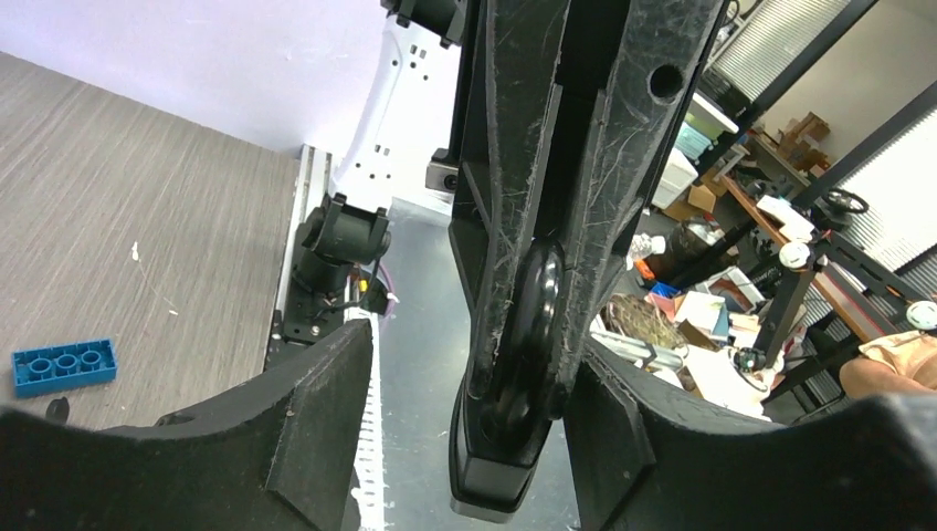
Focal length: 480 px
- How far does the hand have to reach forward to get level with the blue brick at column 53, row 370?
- 4.2 in
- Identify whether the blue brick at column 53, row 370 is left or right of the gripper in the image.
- left
